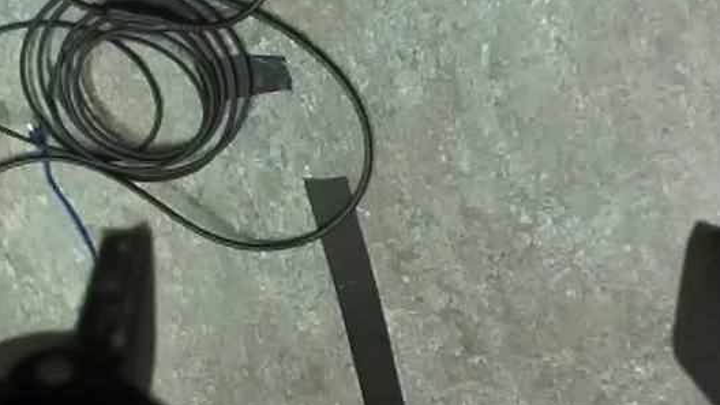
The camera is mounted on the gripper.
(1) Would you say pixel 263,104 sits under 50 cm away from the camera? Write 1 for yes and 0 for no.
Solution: 0
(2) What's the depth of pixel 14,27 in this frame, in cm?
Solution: 106.2 cm.
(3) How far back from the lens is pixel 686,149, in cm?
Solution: 101.5 cm.
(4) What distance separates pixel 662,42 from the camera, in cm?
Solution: 96.5 cm.
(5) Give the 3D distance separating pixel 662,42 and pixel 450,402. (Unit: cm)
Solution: 49.7 cm.
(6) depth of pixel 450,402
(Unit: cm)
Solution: 122.8 cm.
